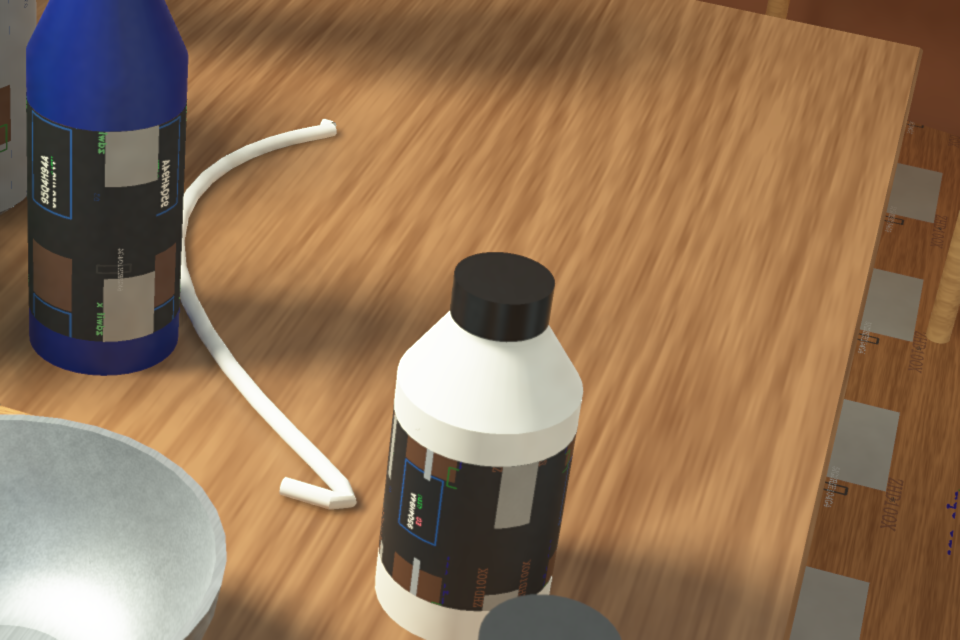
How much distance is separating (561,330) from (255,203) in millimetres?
153

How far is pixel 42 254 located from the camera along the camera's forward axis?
0.70 meters

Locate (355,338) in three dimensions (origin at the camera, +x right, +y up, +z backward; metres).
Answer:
(-0.048, -0.007, -0.758)

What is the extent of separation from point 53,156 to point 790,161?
395 millimetres

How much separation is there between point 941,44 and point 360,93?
75.60 inches

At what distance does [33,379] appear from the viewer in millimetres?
711

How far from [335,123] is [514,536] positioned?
35.7 cm

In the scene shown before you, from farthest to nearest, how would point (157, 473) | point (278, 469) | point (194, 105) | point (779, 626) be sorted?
point (194, 105) > point (278, 469) > point (779, 626) > point (157, 473)

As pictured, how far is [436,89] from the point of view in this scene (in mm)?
958

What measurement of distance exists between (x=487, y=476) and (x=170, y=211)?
18.6 centimetres

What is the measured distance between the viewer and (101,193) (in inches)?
26.66

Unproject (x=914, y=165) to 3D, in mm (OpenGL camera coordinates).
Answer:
(593, 211, -2661)

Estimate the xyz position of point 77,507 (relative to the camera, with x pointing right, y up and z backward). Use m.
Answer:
(-0.125, -0.058, -0.604)

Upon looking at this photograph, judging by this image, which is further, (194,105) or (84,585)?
(194,105)

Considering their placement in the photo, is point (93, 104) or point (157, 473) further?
point (93, 104)

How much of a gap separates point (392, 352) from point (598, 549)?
5.26 inches

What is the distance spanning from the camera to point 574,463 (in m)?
0.70

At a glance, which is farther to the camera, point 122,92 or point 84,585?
point 122,92

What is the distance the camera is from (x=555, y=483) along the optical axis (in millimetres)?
593

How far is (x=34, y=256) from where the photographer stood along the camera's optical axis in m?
0.70

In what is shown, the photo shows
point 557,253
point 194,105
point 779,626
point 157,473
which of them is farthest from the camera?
point 194,105

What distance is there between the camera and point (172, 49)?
670 mm

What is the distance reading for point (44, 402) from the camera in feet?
2.29
